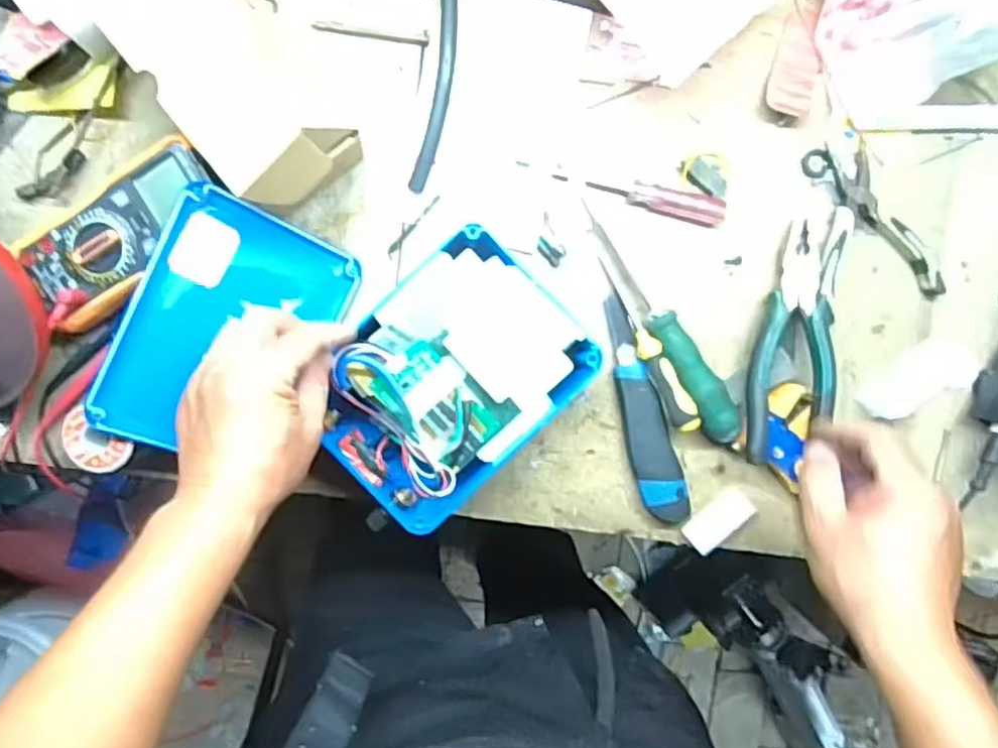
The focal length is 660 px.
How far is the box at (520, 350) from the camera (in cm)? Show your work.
Edges: (349, 471), (544, 287)
Real size parallel to the image plane ≈ 20.3 cm
Apparent size = √((544 - 349)² + (471 - 287)²) = 268 px
Distance from the camera = focal length · real size / apparent size = 660 · 20.3 / 268 = 50.0 cm
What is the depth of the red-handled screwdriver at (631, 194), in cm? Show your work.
Edges: (517, 163), (725, 216)
Real size parallel to the image plane ≈ 17.4 cm
Apparent size = √((725 - 517)² + (216 - 163)²) = 215 px
Distance from the camera = focal length · real size / apparent size = 660 · 17.4 / 215 = 53.4 cm
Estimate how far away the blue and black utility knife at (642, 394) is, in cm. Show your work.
Edges: (606, 297), (672, 525)
Real size parallel to the image plane ≈ 19.8 cm
Apparent size = √((672 - 606)² + (525 - 297)²) = 237 px
Distance from the camera = focal length · real size / apparent size = 660 · 19.8 / 237 = 55.1 cm
